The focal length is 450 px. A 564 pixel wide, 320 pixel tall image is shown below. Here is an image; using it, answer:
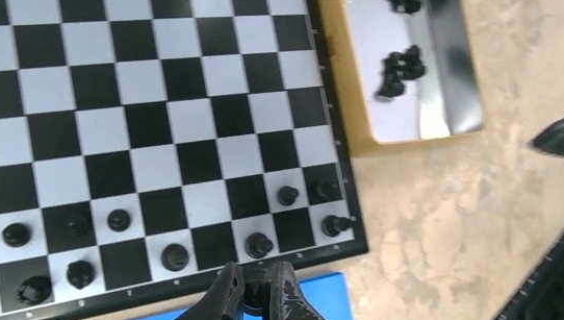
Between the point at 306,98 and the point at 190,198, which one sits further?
the point at 306,98

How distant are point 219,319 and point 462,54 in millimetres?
377

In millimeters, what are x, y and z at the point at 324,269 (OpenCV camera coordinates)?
(35, 90, 361)

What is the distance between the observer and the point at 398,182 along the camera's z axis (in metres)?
0.400

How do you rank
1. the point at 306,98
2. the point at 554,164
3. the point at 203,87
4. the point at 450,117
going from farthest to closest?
the point at 554,164, the point at 450,117, the point at 306,98, the point at 203,87

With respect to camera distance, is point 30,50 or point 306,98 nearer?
point 30,50

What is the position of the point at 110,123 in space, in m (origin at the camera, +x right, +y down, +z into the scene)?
(-0.121, -0.025, 0.320)

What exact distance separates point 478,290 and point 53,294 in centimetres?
35.5

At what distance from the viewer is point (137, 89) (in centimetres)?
33.1

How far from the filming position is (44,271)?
0.288 m

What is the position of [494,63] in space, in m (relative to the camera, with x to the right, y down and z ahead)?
(0.218, -0.098, 0.462)

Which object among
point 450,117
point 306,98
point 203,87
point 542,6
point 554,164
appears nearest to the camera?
point 203,87

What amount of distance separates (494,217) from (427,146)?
10.7 cm

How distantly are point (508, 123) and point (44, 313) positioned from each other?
44.2 cm

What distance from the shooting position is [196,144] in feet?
1.100

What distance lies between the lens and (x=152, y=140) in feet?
1.071

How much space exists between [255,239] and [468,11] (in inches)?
12.79

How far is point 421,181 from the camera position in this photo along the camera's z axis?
408mm

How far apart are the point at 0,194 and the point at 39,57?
0.097 meters

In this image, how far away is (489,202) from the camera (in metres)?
0.428

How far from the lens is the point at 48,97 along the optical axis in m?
0.311

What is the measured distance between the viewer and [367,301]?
370mm

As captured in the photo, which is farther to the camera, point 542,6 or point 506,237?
point 542,6
